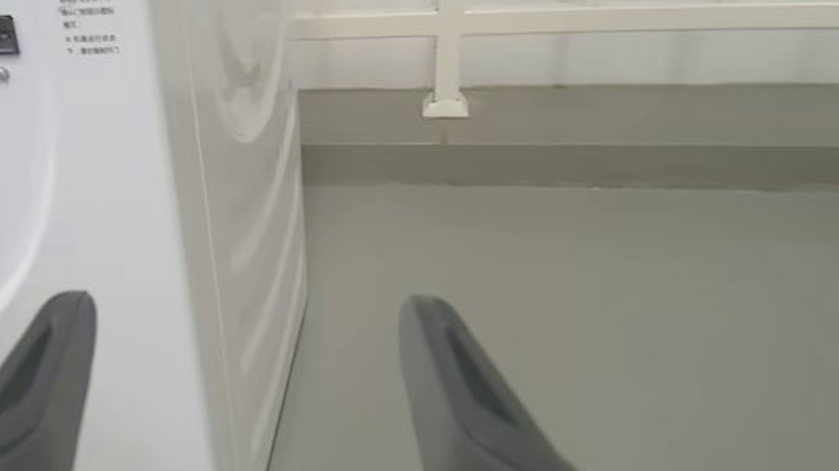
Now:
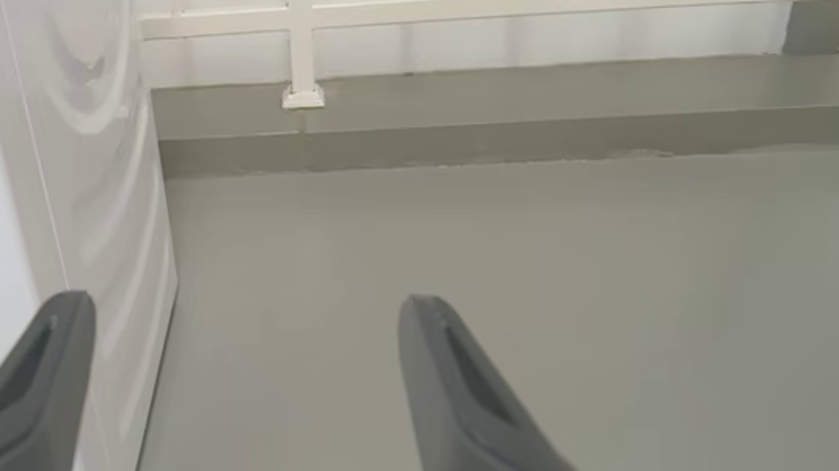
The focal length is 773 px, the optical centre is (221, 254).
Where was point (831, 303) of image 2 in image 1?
out of view
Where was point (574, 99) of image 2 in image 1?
[747, 124]
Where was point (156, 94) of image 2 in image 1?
[300, 97]
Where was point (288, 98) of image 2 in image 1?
[429, 106]
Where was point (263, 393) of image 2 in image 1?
[395, 419]
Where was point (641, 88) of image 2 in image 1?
[826, 116]
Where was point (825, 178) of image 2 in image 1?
out of view
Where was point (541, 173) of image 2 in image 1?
[705, 202]
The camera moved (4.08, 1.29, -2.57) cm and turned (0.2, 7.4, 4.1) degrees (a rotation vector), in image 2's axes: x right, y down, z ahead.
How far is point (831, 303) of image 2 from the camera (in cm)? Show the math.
Same point in image 1: out of view, so can't triangulate
Depth by eye ≈ 85.5 cm
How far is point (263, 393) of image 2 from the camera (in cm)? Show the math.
Same point in image 1: (395, 419)
Lens distortion: small
With the camera's turn undone = (395, 419) rotated by (-0.2, -7.4, -4.1) degrees = (304, 409)
Shift in x = 304 - 263 = 41 px
Pixels from centre = 304 - 221 = 83 px
Depth = (focal length · move right - pixels from centre · move ahead) / shift = (773 · 4.08 - 83 · (-2.57)) / 41 = (3153.84 - (-213.31)) / 41 = 3367.15 / 41 = 82.1 cm
